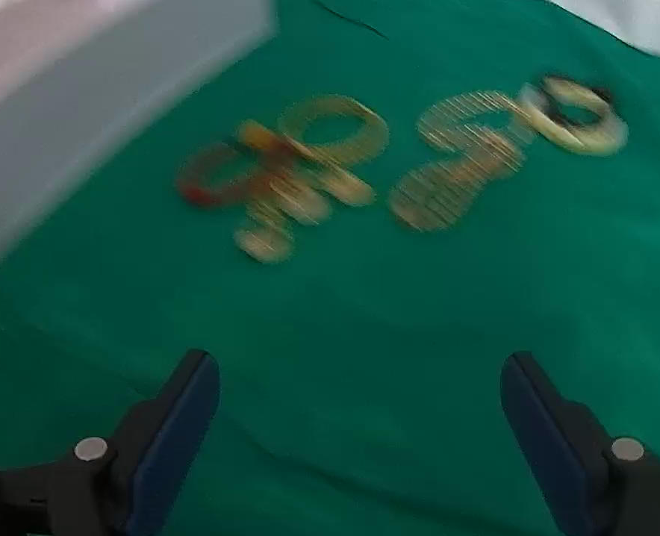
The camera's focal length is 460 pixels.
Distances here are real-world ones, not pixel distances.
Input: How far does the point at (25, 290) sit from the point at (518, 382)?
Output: About 27.5 centimeters
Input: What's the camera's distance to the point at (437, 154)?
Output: About 28.8 centimeters
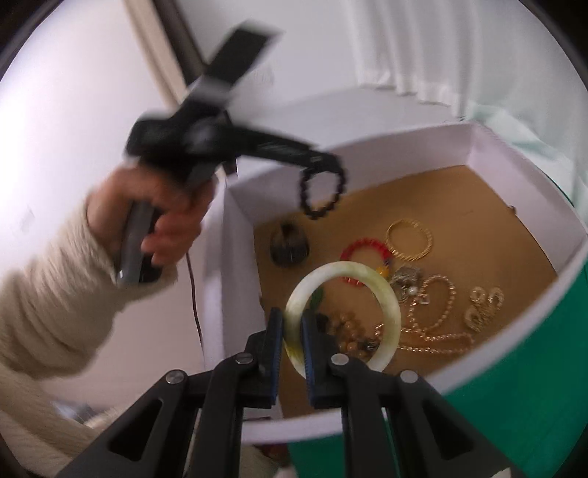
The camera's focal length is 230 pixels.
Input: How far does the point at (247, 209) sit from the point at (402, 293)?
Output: About 25.6 centimeters
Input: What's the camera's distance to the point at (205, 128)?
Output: About 10.8 centimeters
